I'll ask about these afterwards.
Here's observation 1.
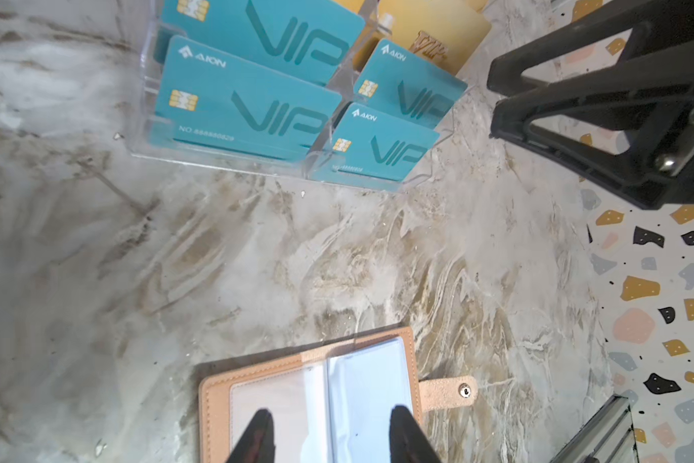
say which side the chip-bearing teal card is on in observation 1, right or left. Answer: left
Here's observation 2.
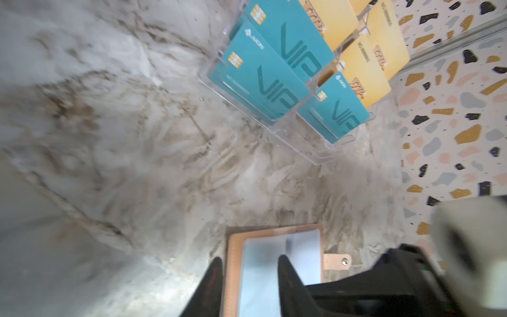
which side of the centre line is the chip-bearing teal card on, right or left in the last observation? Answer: right
